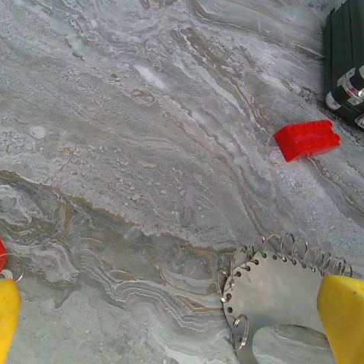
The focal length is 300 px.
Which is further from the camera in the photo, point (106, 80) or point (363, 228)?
point (363, 228)

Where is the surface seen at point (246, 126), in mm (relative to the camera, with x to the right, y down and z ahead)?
(62, -55, 296)

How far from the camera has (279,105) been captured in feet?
1.092

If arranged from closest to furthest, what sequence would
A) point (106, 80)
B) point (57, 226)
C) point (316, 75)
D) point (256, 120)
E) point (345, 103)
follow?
point (57, 226) < point (106, 80) < point (256, 120) < point (345, 103) < point (316, 75)

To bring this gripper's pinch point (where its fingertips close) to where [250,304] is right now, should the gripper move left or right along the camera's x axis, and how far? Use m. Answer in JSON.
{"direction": "right", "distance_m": 0.055}

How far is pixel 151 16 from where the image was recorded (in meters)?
0.303

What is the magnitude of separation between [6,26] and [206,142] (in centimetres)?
18.7

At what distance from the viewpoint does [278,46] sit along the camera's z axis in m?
0.382

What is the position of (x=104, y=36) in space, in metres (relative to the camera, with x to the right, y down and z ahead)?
(-0.070, -0.132, 0.264)

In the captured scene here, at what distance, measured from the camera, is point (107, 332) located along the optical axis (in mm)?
172

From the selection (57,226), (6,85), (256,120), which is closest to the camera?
(57,226)

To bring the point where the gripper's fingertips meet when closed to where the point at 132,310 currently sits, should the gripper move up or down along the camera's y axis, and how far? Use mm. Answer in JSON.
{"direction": "down", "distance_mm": 45}

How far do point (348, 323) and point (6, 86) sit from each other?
237 mm

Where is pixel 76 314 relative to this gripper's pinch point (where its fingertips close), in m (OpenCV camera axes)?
(-0.057, 0.042, 0.076)

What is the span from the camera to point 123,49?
268 mm

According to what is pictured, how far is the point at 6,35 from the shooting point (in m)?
0.222

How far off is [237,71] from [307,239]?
0.186m

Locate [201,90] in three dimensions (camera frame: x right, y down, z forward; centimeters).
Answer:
(1.8, -8.8, 29.0)

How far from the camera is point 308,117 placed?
1.139 feet

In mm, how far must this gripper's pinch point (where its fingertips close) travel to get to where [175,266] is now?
117

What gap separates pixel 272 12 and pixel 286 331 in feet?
1.291

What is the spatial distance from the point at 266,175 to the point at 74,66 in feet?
0.634

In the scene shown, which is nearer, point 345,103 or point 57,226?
point 57,226

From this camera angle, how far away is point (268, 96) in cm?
33.0

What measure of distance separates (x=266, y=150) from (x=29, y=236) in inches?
8.67

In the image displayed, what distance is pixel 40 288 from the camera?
166mm

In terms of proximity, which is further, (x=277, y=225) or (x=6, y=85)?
(x=277, y=225)
